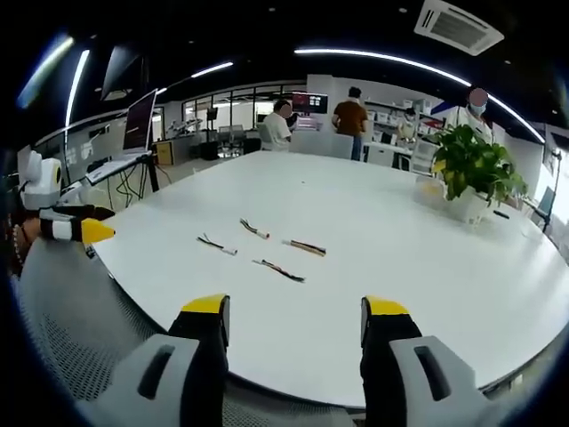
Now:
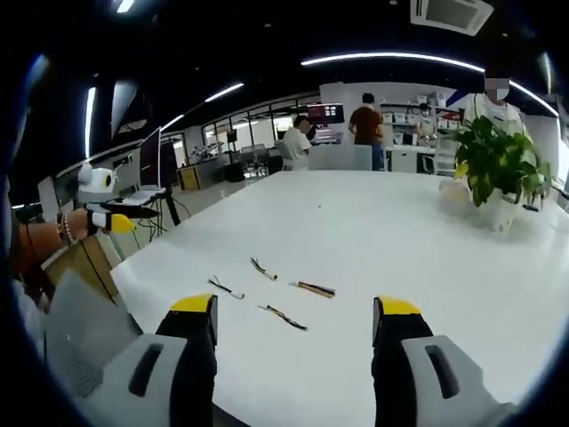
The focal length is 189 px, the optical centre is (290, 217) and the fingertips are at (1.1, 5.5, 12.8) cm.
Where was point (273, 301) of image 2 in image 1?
[267, 256]
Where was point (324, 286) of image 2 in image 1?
[315, 245]
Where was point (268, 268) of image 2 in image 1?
[258, 227]
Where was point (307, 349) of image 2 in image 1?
[305, 299]
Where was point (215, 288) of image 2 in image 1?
[205, 245]
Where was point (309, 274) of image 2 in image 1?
[300, 235]
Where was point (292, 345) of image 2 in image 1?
[289, 295]
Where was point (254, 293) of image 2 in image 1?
[247, 249]
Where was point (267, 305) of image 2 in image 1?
[262, 259]
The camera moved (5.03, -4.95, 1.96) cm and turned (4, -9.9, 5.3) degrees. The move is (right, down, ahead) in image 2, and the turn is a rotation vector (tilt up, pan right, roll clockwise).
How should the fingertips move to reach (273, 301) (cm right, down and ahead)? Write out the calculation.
Match in image 1: (267, 256)
Lens distortion: small
Corrected for the turn = (267, 256) rotated by (-4, 9.9, -5.3) degrees = (304, 270)
Parallax in x = 304 - 273 = 31 px
Pixels from centre = 304 - 290 = 14 px
Depth = (focal length * move right - pixels from centre * move ahead) / parallax = (189 * 5.03 - 14 * 1.96) / 31 = (950.67 - 27.44) / 31 = 923.23 / 31 = 29.8 cm
Right of the camera ~ -3.0 cm
Down from the camera ~ 14.3 cm
Offset = (right, down, depth) - fingertips = (-3.0, 14.3, 29.8) - (1.1, 5.5, 12.8) = (-4.1, 8.8, 17.0) cm
If I closed now, would that point be between the fingertips? no
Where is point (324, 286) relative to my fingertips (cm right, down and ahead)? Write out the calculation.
Match in image 1: (315, 245)
Lens distortion: too large to triangulate
Depth by eye ~ 30.6 cm
Right of the camera ~ 5.7 cm
Down from the camera ~ 11.9 cm
Offset = (right, down, depth) - fingertips = (5.7, 11.9, 30.6) - (1.1, 5.5, 12.8) = (4.6, 6.4, 17.8) cm
If I closed now, would that point be between the fingertips? no
